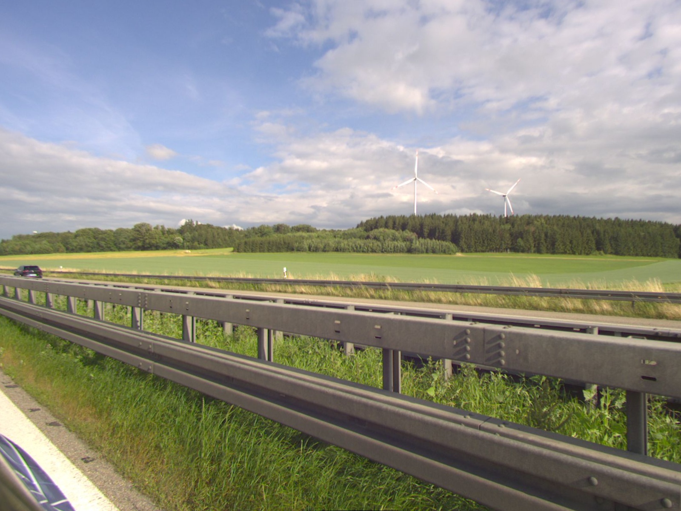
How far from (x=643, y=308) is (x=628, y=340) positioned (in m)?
5.32

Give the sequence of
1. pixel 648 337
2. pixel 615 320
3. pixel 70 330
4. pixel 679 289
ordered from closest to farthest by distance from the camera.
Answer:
pixel 70 330, pixel 648 337, pixel 615 320, pixel 679 289

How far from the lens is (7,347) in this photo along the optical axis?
714 cm

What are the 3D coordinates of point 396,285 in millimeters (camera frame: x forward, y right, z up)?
(19158, 2537, -1308)

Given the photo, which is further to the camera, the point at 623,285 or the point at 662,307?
the point at 623,285

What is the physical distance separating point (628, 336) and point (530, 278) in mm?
6368

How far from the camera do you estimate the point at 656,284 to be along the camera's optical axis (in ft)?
42.5

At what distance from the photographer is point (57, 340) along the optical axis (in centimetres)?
683

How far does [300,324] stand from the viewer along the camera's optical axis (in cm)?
1188

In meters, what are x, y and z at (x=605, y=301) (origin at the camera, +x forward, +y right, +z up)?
(13.66, 8.78, -1.48)

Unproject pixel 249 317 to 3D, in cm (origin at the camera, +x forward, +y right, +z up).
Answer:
(1367, -288, -192)

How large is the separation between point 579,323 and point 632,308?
333cm

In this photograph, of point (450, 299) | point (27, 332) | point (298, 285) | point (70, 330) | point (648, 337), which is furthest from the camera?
point (298, 285)

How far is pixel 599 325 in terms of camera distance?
1047cm

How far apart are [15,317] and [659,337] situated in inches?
505

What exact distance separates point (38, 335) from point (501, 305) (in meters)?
13.8

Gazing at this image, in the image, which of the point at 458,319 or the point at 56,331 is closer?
the point at 56,331

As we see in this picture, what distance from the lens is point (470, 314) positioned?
524 inches

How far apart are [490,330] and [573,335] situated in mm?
1823

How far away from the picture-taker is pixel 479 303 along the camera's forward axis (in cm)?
1611

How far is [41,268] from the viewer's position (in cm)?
4315

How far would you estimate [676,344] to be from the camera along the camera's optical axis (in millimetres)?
8143
